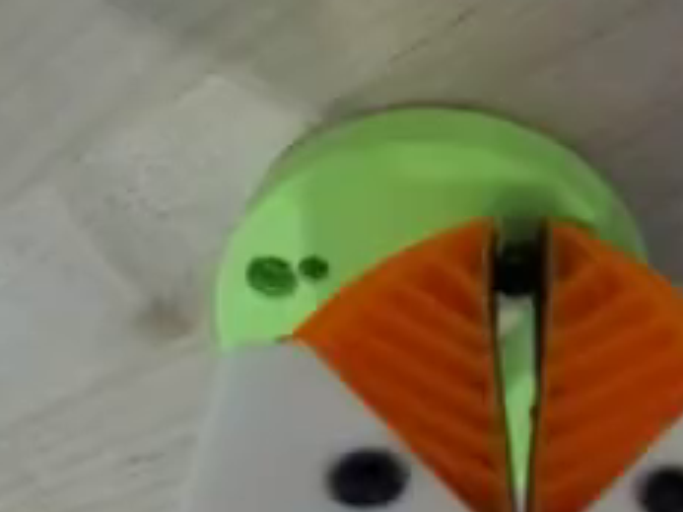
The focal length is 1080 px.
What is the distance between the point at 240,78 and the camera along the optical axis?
215mm

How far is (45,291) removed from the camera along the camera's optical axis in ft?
0.832

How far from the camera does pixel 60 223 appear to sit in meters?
0.242

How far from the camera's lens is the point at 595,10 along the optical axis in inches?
7.61

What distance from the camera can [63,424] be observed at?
0.905 ft

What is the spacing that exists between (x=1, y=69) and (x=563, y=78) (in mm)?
111

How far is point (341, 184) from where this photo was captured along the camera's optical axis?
0.661 ft

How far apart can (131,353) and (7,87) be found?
68 millimetres

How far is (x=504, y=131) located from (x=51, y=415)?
0.453ft

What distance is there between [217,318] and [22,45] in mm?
71

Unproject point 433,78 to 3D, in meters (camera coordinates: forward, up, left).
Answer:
(0.207, 0.034, -0.018)

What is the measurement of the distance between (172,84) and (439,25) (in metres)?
0.055

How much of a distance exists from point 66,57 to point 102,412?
92 mm

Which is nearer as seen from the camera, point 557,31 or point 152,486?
point 557,31

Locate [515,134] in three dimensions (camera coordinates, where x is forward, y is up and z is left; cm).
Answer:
(20.0, 2.3, -3.3)

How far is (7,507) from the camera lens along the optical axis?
296mm

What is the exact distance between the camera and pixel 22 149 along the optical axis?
9.20 inches

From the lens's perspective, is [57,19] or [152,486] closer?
[57,19]

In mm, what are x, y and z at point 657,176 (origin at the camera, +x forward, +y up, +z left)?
(209, 16, -63)

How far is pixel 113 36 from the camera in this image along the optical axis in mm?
215
